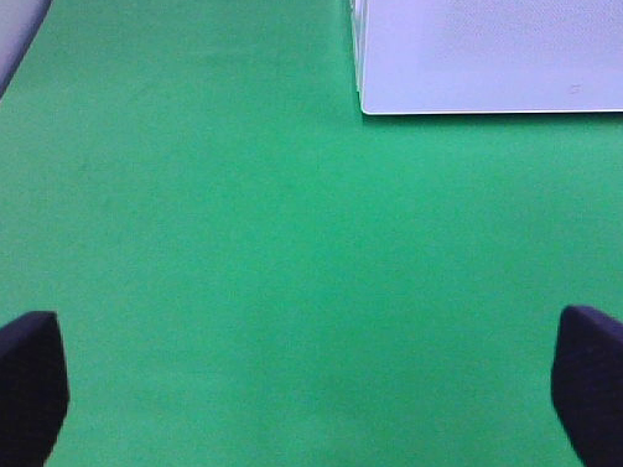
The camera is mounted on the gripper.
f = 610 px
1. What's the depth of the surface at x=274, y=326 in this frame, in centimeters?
The camera is 41.8 centimeters from the surface at x=274, y=326.
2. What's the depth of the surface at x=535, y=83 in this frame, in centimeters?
The camera is 50.2 centimeters from the surface at x=535, y=83.
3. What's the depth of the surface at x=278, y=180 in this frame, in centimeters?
The camera is 50.3 centimeters from the surface at x=278, y=180.
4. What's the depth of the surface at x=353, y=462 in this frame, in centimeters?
The camera is 36.0 centimeters from the surface at x=353, y=462.
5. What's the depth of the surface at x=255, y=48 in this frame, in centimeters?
The camera is 62.0 centimeters from the surface at x=255, y=48.
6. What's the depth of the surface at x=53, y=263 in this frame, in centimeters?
The camera is 45.9 centimeters from the surface at x=53, y=263.
